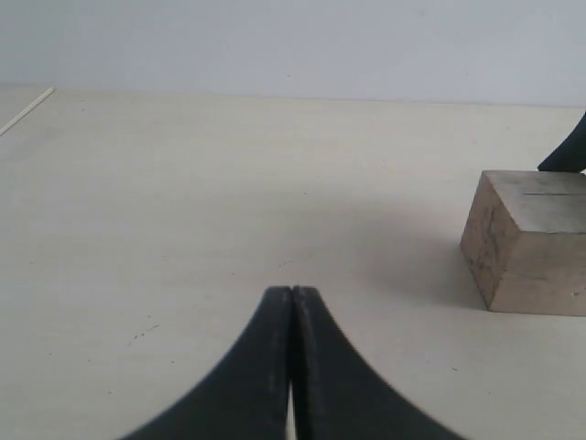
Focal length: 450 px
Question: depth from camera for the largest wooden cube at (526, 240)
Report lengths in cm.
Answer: ~29 cm

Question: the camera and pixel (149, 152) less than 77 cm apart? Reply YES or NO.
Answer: YES

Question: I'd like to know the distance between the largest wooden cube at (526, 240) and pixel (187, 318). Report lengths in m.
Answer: ~0.24 m

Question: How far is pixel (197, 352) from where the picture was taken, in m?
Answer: ~0.31 m

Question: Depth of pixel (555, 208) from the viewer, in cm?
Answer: ~31 cm

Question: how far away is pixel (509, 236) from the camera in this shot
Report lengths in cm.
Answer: ~30 cm

